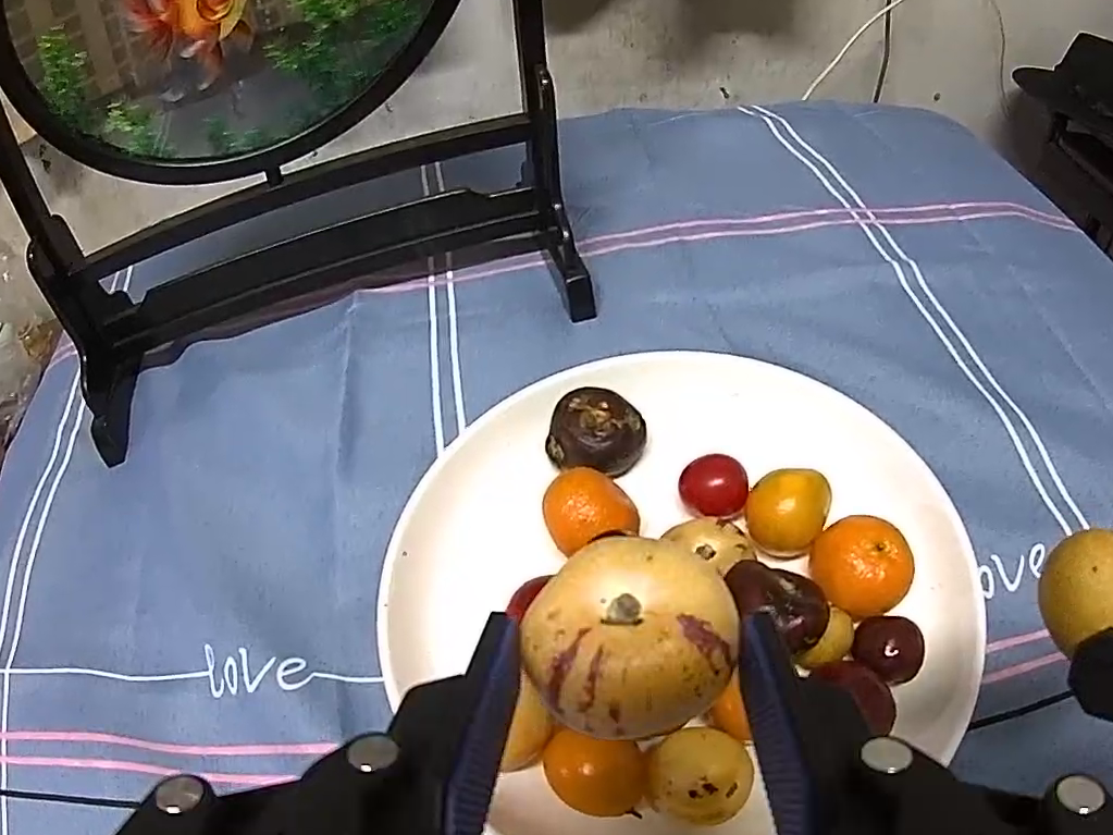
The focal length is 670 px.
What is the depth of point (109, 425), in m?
0.350
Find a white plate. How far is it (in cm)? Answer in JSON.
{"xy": [472, 535], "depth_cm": 30.0}
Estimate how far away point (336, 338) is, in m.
0.407
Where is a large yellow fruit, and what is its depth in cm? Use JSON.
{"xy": [629, 642], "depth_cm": 11.1}
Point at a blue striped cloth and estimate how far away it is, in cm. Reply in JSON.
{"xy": [164, 613], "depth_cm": 28.3}
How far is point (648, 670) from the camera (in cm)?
10.9
